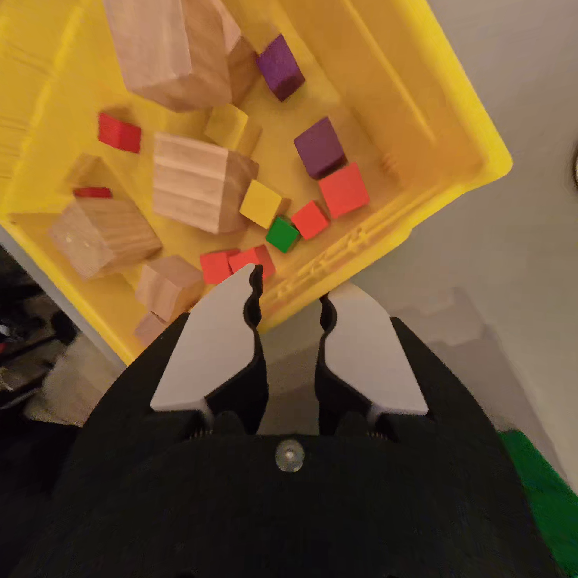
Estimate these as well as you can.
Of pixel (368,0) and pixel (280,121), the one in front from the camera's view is pixel (368,0).
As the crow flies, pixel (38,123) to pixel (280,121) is 0.17m.
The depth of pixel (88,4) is 0.14m.
